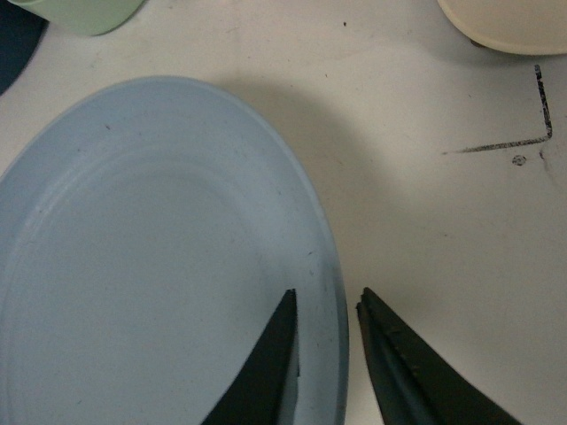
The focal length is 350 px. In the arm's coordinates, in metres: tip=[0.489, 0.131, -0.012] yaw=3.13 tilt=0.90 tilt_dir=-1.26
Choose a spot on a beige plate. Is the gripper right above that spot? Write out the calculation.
Beige plate: pixel (524, 27)
Where the gripper would land: (326, 300)
Offset right in the image ≈ 0.073 m
Offset up in the image ≈ 0.096 m
Image right, in the arm's axes = (cos(yaw), sin(yaw)) = (cos(3.13), sin(3.13)) = (-1.000, 0.012)
Image up, in the arm's axes = (-sin(yaw), cos(yaw)) = (-0.012, -1.000)
Move = offset right · image right + offset up · image up = 0.073 · (-1.000, 0.012) + 0.096 · (-0.012, -1.000) = (-0.074, -0.095) m
New position = tip + move = (0.489, 0.131) + (-0.074, -0.095) = (0.415, 0.036) m
Distance to move = √((-0.074)² + (-0.095)²) = 0.120 m
Lined up (within 0.02 m)? 0.120 ≥ 0.02, so no
